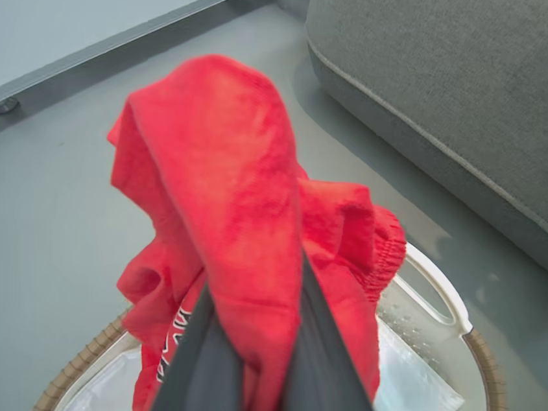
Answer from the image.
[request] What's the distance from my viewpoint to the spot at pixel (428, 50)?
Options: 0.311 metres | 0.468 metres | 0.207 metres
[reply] 0.311 metres
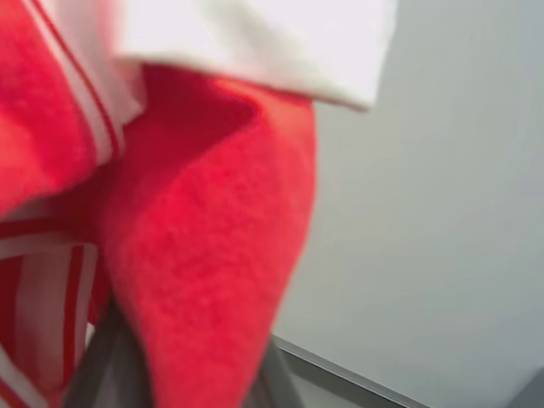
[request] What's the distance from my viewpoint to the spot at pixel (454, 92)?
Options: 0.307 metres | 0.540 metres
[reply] 0.540 metres
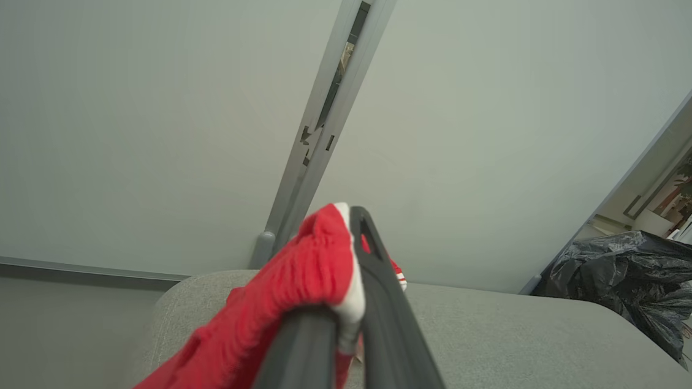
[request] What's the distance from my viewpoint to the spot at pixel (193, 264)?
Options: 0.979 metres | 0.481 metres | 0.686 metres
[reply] 0.686 metres
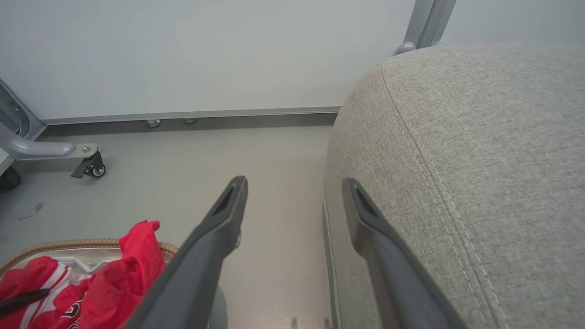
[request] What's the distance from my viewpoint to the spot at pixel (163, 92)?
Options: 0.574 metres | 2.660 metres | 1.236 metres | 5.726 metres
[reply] 0.574 metres
